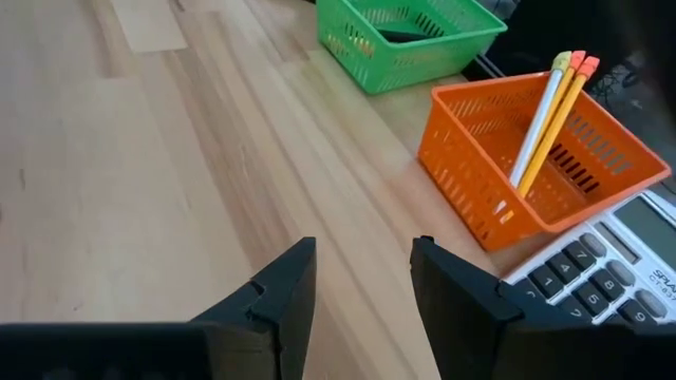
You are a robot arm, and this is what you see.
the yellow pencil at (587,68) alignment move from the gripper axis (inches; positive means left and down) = (-8, -2)
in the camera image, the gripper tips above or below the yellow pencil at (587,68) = below
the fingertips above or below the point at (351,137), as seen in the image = below
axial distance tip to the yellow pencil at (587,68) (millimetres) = 194
